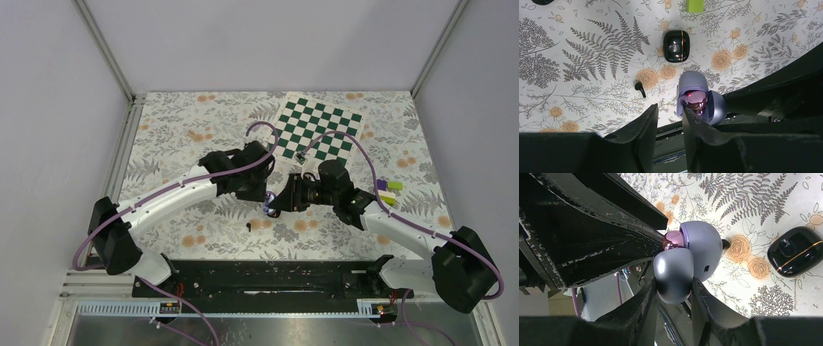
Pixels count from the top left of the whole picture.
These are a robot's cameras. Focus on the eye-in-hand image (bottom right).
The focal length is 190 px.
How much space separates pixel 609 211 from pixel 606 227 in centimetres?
1.4

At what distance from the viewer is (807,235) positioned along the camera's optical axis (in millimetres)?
190

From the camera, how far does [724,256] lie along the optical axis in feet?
0.950

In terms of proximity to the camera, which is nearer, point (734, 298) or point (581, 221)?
point (581, 221)

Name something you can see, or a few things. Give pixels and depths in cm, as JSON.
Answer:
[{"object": "glossy pink bud", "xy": [673, 239], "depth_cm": 12.9}, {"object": "cloth", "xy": [770, 297], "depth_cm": 23.5}, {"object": "lilac pebble-shaped case", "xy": [694, 243], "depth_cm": 12.7}]

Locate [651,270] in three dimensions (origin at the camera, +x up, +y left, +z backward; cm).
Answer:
(-2.4, 4.4, -43.7)

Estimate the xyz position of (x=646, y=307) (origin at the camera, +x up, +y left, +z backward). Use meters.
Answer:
(-0.022, 0.011, -0.089)

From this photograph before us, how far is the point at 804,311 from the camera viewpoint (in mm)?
207

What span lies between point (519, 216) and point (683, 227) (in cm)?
8.8

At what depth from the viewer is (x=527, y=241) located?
93 millimetres

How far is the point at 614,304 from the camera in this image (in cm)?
58.0

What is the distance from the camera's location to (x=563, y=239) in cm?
11.6

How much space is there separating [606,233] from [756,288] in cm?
20.7

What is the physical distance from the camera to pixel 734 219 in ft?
0.911

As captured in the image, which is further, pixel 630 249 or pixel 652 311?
pixel 630 249

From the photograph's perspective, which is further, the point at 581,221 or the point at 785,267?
the point at 785,267

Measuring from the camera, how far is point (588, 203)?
94 millimetres

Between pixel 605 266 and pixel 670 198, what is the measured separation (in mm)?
292
